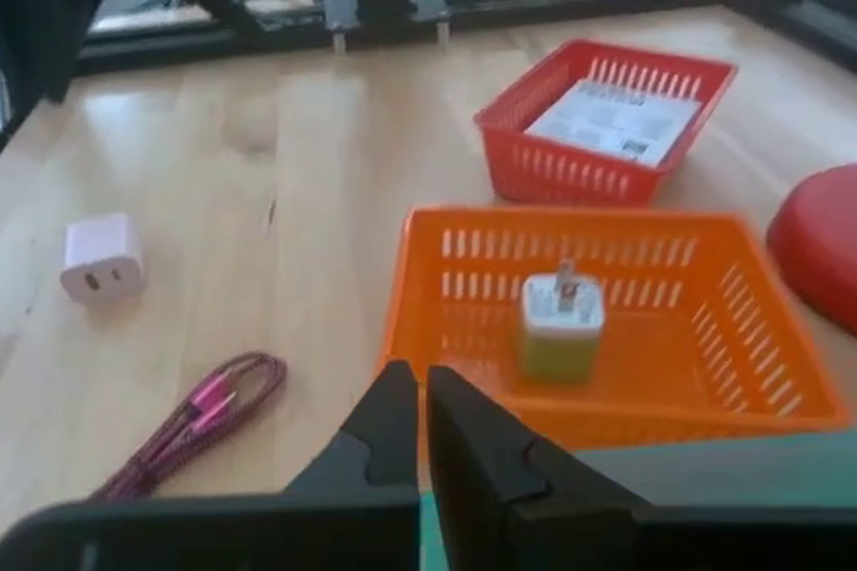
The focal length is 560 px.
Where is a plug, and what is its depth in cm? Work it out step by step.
Pixel: (564, 329)
Edge pixels: (558, 383), (564, 264)
Span in pixels = √((564 - 558)² + (383 - 264)²) = 119 px
Real span ≈ 5.5 cm
Depth = focal length · real span / span in pixels = 560 · 5.5 / 119 = 25.9 cm
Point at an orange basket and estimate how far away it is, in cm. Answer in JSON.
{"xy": [692, 365], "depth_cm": 26.2}
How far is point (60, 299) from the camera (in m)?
0.33
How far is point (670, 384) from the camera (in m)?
0.26
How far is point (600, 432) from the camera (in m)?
0.19
